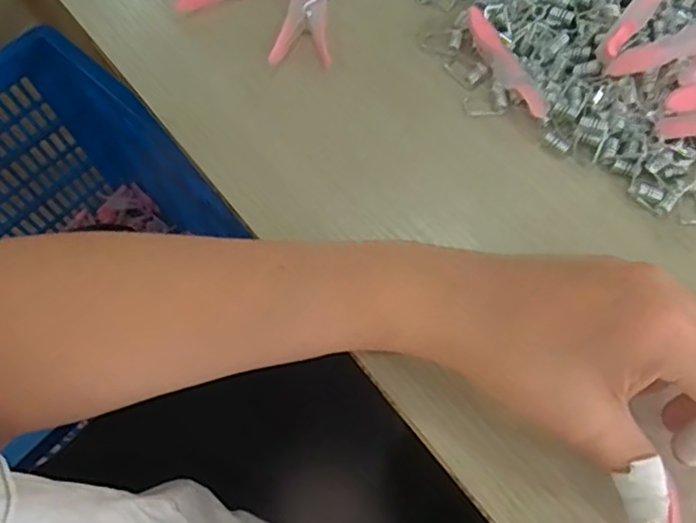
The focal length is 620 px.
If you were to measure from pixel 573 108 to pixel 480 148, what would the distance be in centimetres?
5.3

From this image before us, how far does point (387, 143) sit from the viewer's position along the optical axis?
0.332 m

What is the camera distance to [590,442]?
0.760 feet

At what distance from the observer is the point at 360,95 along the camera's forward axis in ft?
1.131

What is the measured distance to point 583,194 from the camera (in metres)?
0.319

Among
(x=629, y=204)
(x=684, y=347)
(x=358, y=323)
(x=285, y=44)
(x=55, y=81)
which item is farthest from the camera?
(x=55, y=81)

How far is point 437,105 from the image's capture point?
344mm

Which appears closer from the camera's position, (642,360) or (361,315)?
(642,360)

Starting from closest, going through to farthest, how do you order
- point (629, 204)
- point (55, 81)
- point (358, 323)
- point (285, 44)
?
point (358, 323)
point (629, 204)
point (285, 44)
point (55, 81)

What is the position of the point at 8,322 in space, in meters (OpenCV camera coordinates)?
(-0.127, 0.023, 0.234)

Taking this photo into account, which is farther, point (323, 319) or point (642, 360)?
point (323, 319)

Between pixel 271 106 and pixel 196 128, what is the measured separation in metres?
0.044

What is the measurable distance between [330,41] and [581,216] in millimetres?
173

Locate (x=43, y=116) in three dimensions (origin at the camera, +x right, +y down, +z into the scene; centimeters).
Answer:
(-44.9, -21.5, 91.0)

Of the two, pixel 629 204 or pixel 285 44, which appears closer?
pixel 629 204

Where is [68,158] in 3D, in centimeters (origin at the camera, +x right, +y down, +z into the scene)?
(-46.2, -17.0, 102.2)

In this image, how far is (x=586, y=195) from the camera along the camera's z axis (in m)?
0.319

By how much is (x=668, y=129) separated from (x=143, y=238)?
0.264 m

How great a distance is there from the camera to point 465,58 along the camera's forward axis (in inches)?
13.94

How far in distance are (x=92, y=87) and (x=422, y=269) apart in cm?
83.1

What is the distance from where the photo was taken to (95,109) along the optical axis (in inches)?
37.60

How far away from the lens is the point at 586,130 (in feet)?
1.039
